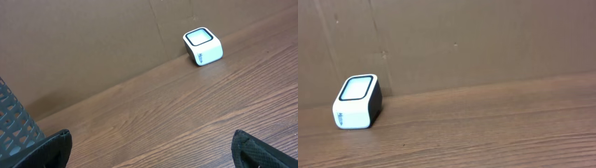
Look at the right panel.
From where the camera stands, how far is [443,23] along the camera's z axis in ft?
1.886

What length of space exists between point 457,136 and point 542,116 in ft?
0.560

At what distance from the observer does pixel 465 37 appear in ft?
1.927

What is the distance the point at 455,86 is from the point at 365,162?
329 mm

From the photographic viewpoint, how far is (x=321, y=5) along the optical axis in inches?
22.07

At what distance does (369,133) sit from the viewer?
0.474 meters

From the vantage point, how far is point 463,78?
627 mm

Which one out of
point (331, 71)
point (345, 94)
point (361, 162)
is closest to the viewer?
point (361, 162)

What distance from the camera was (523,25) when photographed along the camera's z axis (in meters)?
0.575

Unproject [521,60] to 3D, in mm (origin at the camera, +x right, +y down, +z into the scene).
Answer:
(188, -59, 607)

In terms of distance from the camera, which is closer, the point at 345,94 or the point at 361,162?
the point at 361,162

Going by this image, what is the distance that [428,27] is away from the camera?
58.0 cm

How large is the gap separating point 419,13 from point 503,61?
24.7 cm

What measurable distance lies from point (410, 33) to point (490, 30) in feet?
0.658

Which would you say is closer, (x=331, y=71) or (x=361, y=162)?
(x=361, y=162)

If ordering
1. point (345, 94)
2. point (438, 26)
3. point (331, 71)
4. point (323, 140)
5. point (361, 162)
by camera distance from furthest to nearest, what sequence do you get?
point (331, 71) → point (438, 26) → point (345, 94) → point (323, 140) → point (361, 162)

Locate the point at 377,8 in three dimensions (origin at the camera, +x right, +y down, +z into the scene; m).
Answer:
(-0.175, -0.187, 0.564)

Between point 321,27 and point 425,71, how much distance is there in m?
0.301

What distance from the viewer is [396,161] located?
38.1 cm

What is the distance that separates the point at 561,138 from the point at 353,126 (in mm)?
415

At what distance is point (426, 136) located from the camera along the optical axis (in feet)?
1.447

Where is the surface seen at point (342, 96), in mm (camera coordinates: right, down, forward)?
(-246, 28, 509)
